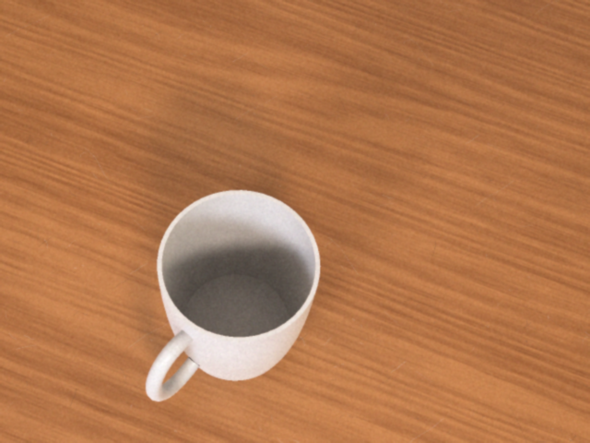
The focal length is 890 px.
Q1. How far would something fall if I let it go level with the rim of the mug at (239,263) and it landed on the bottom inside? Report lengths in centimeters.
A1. 11.9

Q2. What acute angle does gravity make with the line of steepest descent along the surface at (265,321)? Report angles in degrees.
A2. 90

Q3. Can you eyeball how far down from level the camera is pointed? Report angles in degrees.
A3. 65

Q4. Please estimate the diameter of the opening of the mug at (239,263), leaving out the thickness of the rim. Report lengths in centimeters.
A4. 9.3

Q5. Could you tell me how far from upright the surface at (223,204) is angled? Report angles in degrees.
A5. 0

